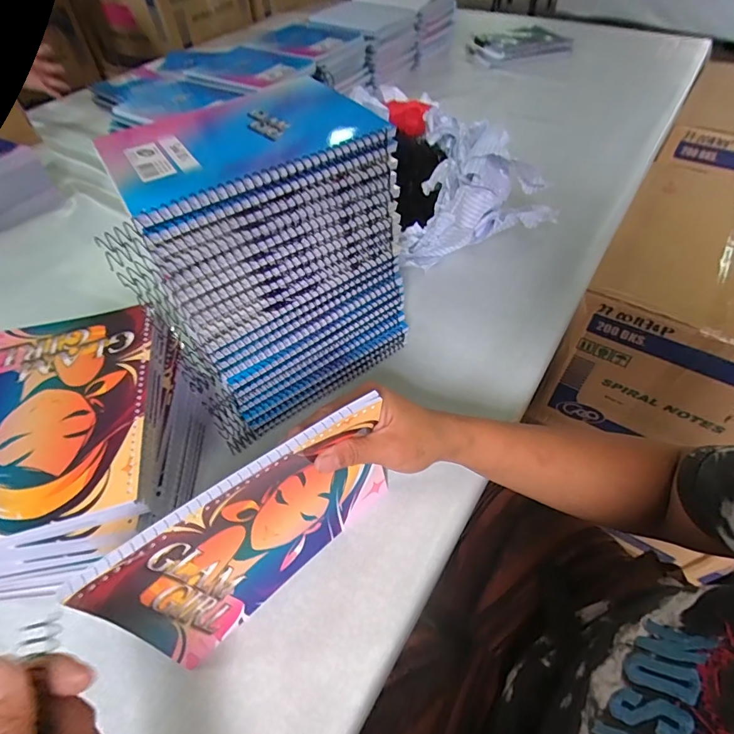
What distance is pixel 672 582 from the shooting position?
399 mm

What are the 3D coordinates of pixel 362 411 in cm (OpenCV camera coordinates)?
(-0.3, 2.8, 27.4)

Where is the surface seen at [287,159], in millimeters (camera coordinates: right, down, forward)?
(-55, -143, 295)

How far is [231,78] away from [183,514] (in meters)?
0.810

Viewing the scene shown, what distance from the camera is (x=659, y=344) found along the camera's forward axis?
579 millimetres

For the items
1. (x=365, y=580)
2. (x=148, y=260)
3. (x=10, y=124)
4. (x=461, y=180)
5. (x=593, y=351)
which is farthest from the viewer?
(x=10, y=124)

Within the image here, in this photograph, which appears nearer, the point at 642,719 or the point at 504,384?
the point at 642,719

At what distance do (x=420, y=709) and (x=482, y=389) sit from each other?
0.965 ft

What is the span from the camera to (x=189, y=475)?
391 millimetres

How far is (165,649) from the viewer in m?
0.285

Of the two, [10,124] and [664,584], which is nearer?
[664,584]

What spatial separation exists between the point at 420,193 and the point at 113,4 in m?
1.312

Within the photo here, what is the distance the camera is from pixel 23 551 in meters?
0.293

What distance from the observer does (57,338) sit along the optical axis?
371mm

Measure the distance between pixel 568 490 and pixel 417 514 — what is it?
12.3 centimetres

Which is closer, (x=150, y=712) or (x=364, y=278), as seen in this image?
(x=150, y=712)

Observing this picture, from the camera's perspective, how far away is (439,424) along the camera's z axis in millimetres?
319

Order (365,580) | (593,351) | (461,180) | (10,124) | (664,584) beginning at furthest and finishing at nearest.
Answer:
(10,124), (593,351), (461,180), (664,584), (365,580)

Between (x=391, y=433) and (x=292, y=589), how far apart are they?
0.505 feet

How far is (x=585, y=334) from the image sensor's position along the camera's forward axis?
633mm

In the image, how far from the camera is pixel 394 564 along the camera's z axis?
13.58 inches

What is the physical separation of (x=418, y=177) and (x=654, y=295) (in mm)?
506

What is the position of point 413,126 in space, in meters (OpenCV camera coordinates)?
(0.068, -0.354, 0.630)
